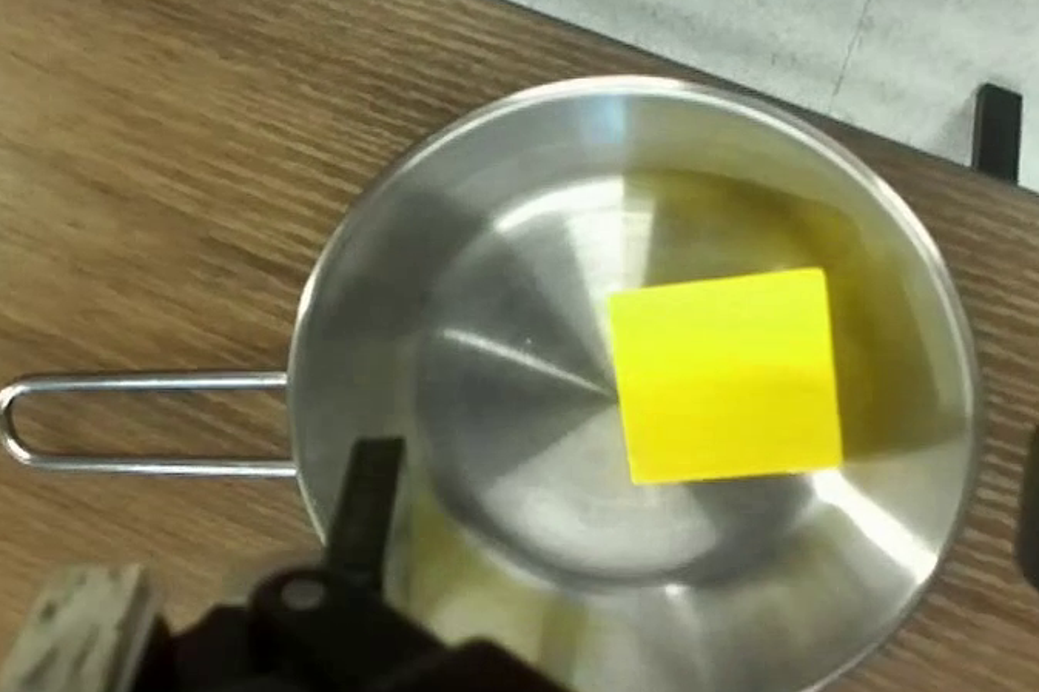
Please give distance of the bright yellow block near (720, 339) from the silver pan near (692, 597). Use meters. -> Around 0.068m.
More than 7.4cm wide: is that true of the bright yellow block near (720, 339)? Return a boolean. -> False
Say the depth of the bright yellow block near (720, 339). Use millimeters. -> Looks like 215mm.
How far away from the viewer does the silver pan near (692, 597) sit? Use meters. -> Estimated at 0.252m.
